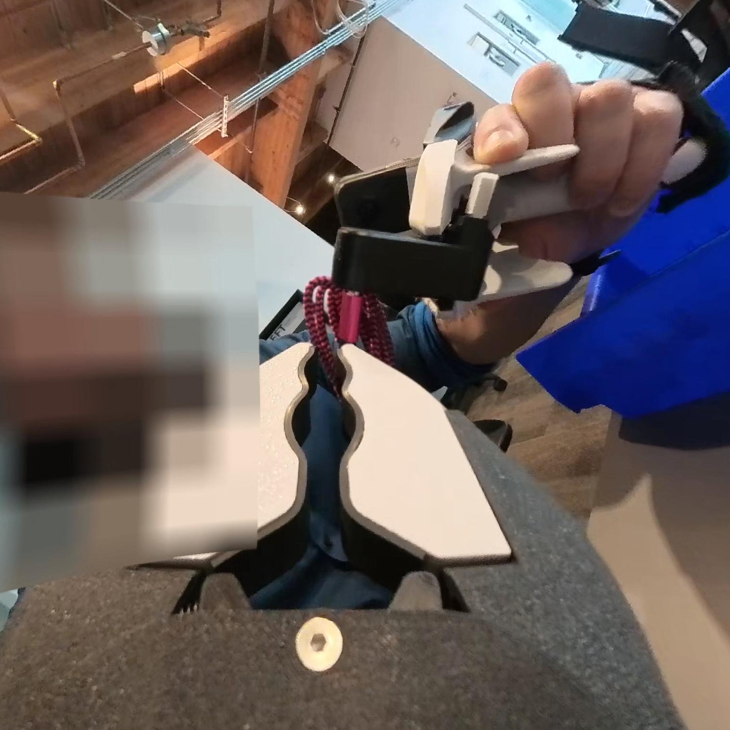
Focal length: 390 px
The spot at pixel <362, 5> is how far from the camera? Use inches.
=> The camera is 165.3 in from the spot at pixel <362, 5>.
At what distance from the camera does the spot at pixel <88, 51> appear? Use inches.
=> About 88.0 in from the camera.
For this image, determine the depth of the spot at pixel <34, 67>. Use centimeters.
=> Its depth is about 206.1 cm.
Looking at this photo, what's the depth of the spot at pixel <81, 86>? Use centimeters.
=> Looks like 213.9 cm.
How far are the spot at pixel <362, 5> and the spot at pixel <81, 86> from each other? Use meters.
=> 3.421 m
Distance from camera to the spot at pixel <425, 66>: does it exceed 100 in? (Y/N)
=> Y.
